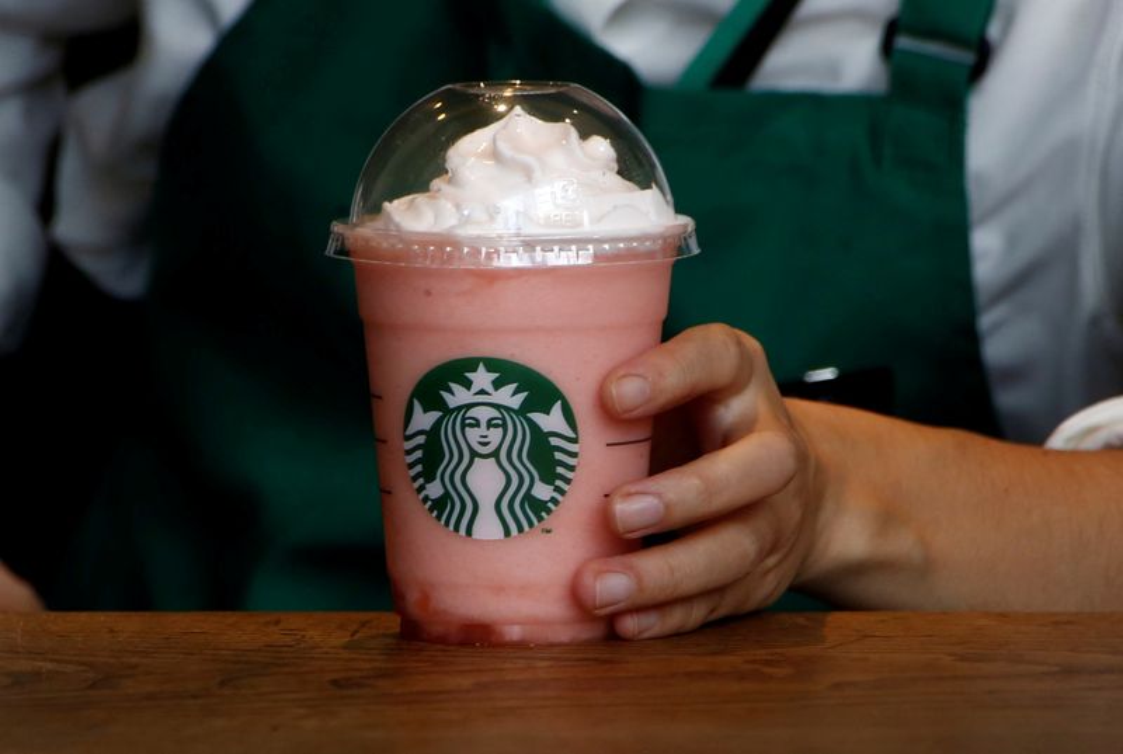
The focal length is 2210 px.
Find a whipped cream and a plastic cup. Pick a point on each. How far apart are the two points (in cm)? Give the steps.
Whipped cream: pixel (528, 186), depth ≈ 60.5 cm
Plastic cup: pixel (501, 378), depth ≈ 59.4 cm
Offset across the image ≈ 5.3 cm
Depth offset = 60.5 − 59.4 = 1.1 cm
Distance = √(offset across the image² + depth offset²) = √(5.3² + 1.1²) = 5.4 cm
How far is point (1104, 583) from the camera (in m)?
0.718
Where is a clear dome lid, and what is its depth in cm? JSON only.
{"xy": [513, 183], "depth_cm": 60.7}
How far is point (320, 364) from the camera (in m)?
0.831
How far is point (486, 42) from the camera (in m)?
0.836
